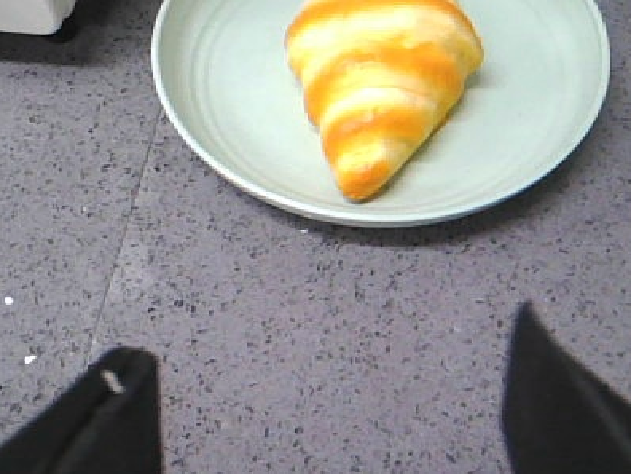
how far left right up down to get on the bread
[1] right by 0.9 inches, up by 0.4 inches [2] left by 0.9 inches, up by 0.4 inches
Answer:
[1] right by 0.9 inches, up by 0.4 inches
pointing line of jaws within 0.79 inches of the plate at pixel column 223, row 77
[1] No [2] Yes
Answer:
[1] No
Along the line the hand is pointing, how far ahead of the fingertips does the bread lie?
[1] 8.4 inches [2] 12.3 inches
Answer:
[1] 8.4 inches
